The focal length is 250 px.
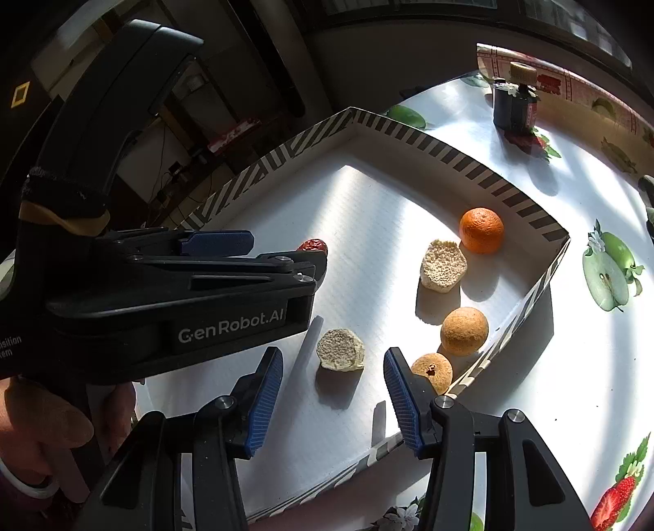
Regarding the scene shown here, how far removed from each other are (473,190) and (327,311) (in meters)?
0.138

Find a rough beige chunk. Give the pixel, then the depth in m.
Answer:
[340, 350], 0.134 m

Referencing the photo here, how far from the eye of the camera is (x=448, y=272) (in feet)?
0.443

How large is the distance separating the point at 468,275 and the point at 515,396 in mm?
82

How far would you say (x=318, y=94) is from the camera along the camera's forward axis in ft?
4.563

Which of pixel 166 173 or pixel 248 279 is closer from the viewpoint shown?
pixel 248 279

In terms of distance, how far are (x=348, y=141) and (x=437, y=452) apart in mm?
264

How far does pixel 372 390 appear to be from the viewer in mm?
134

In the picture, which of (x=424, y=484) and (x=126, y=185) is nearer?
(x=424, y=484)

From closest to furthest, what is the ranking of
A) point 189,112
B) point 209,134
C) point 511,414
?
point 511,414
point 189,112
point 209,134

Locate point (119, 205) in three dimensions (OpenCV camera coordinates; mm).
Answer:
(-1459, -590, 1226)

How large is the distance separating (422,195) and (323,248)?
0.091 m

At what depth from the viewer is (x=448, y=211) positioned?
0.167 metres

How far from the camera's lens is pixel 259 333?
0.241 ft

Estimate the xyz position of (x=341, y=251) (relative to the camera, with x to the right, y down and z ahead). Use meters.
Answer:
(0.009, -0.027, 0.178)

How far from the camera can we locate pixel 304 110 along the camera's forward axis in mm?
1403

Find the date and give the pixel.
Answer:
(312,244)

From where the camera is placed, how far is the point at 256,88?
1.244 metres

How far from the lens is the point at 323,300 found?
0.545 ft
